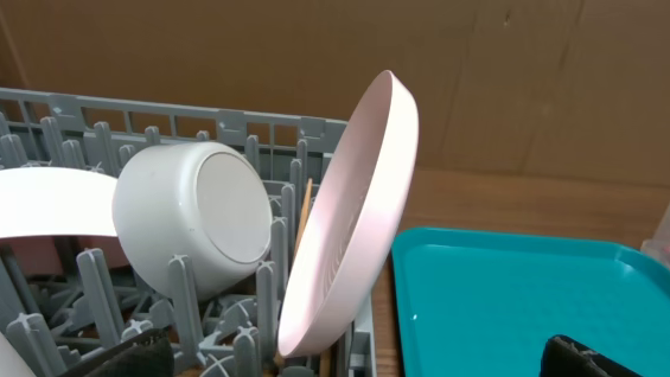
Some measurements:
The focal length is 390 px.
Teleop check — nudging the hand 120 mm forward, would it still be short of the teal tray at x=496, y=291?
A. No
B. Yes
B
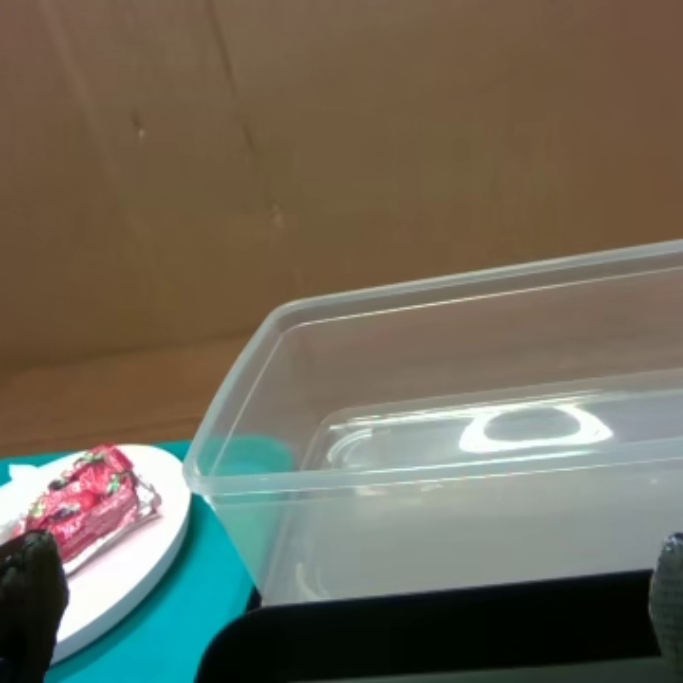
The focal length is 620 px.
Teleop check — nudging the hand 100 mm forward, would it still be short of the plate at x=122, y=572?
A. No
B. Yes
B
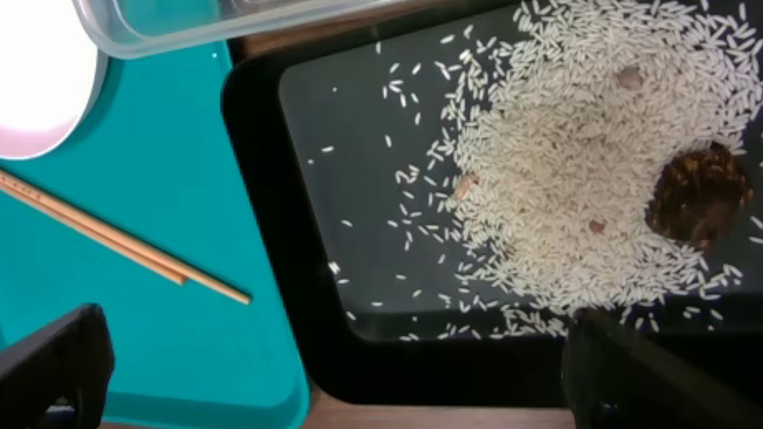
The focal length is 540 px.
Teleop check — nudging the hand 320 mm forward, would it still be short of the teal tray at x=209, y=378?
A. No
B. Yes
A
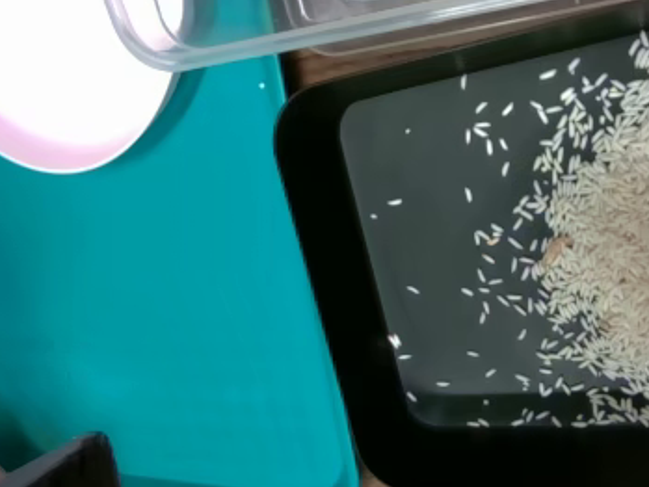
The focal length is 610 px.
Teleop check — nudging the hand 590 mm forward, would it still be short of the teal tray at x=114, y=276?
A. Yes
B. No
B
